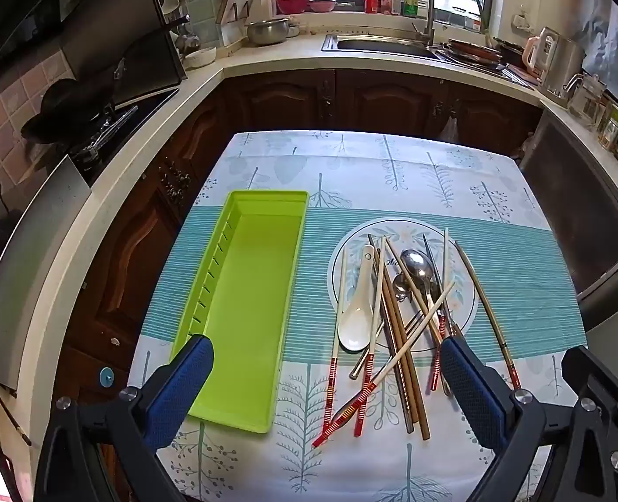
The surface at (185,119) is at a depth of 0.55 metres.
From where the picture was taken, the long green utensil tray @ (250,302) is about 0.32 metres away.
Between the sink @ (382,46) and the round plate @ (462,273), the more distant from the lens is the sink.
